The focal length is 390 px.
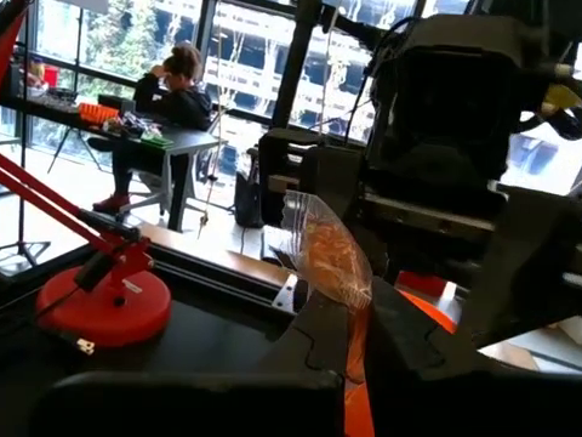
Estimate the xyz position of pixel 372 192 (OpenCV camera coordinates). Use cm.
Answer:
(4.0, -1.3, 19.2)

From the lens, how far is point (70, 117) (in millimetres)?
1840

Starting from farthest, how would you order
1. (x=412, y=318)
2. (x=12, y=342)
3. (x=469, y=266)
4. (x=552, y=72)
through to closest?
(x=12, y=342) > (x=469, y=266) > (x=552, y=72) > (x=412, y=318)

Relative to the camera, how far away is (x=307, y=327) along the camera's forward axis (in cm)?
7.2

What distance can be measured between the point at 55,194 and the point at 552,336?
3.255 meters

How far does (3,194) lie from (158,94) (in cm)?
121.8

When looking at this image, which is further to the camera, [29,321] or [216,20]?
[216,20]

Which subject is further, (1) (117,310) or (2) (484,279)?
(1) (117,310)

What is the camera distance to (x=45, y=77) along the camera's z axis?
2.435 m

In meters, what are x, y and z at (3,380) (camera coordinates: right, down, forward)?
(-0.261, 0.147, 0.357)

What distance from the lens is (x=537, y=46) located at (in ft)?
0.518

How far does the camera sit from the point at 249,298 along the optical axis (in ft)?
1.855

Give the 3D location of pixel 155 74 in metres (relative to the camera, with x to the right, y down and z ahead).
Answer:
(-0.894, -0.951, 2.620)

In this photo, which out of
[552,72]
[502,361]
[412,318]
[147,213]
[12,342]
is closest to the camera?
[412,318]

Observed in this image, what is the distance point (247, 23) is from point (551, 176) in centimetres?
268.4

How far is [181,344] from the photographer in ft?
1.513

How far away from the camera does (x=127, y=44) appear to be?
3.348 metres

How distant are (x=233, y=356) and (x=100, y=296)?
16.8 cm

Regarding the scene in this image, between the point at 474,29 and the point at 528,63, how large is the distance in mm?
26

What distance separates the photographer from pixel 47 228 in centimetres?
231.6

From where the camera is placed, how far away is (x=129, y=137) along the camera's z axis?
1789 millimetres

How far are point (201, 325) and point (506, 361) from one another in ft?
1.456

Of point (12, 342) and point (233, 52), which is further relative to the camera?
point (233, 52)
